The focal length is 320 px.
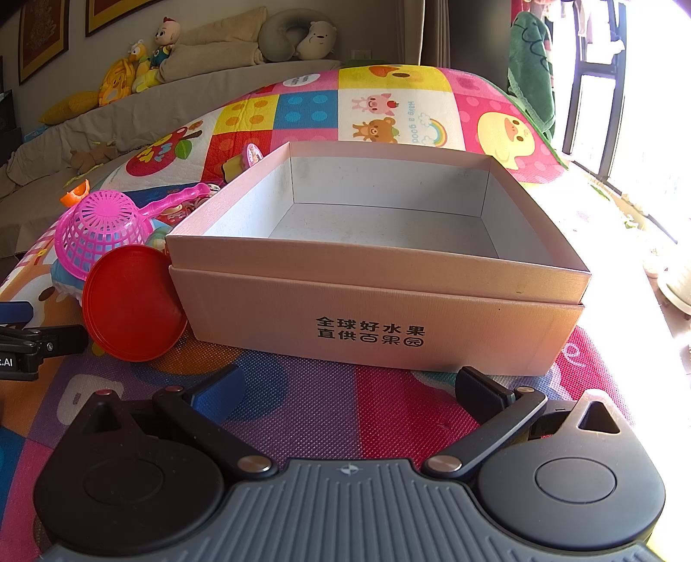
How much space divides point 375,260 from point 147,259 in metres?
0.125

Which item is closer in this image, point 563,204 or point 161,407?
point 161,407

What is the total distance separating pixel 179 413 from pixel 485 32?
4.284ft

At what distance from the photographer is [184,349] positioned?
168 millimetres

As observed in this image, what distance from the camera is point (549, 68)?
955 mm

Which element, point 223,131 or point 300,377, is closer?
point 300,377

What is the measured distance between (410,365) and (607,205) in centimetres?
46.2

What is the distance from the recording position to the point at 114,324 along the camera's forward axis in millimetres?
140

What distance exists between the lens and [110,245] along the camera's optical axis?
0.165m

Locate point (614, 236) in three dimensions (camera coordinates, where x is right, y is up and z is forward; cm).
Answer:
(34.3, 7.2, 30.8)

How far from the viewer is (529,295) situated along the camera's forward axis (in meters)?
0.121

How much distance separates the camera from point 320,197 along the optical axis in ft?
1.030

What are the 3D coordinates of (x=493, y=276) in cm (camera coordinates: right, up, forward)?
(5.7, 0.6, 12.0)

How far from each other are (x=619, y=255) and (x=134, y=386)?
45.7 centimetres

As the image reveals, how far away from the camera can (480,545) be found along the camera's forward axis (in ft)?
0.113

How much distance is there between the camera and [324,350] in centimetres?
16.0

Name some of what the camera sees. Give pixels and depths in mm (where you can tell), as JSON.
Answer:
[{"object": "bright cartoon play mat", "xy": [302, 415], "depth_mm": 140}, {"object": "sunlit window", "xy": [629, 87]}, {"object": "box", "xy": [380, 302], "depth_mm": 137}]

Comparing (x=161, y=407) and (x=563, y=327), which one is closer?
(x=161, y=407)
